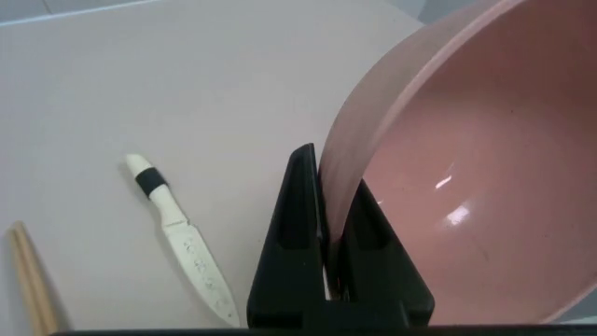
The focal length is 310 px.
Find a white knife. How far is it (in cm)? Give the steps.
Position in the image: (189, 247)
Endpoints: (172, 246), (198, 232)
Span in pixels = sqrt((198 - 172)^2 + (246 - 232)^2) = 30 px
Actual span: about 2.6 cm
Distance = focal length * actual span / span in pixels = 310 * 2.6 / 30 = 26.9 cm
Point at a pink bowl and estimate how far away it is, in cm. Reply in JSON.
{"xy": [465, 125], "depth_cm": 14.4}
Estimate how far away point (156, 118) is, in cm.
38.2
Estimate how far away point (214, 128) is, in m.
0.392
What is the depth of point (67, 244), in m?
0.272
